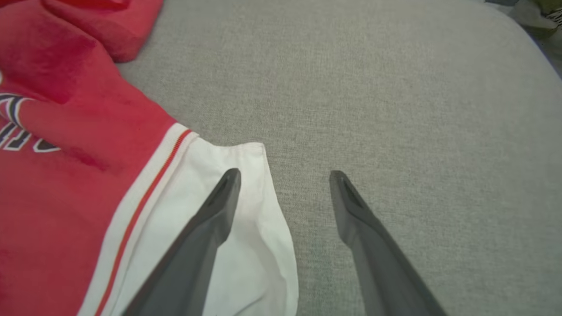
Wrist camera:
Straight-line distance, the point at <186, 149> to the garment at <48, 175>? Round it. Best guess: 9 centimeters.
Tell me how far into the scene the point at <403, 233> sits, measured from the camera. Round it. I'd estimate 15 centimeters.
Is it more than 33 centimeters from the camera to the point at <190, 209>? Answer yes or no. no
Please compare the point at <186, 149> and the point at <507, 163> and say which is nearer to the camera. That's the point at <186, 149>.
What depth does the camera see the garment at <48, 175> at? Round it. Its depth is about 14 centimeters.
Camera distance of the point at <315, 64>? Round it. Close to 20 centimeters.
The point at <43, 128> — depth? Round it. 14 centimeters, roughly.
